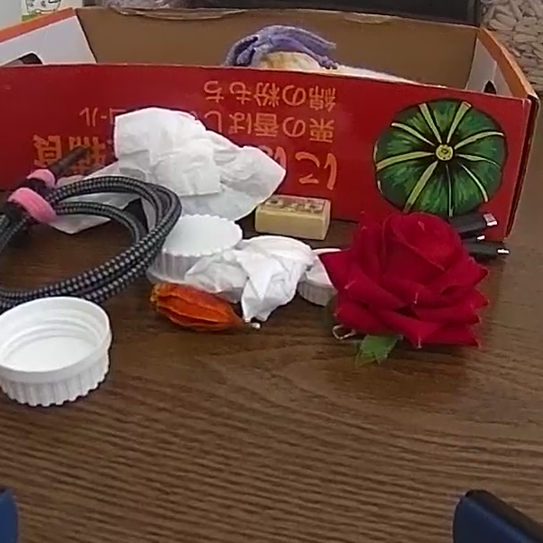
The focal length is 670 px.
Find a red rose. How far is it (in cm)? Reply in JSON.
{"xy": [412, 271], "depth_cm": 21.5}
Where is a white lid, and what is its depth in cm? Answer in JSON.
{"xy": [50, 349], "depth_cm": 20.3}
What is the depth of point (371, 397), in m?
0.208
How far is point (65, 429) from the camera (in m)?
0.195
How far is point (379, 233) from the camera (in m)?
0.226
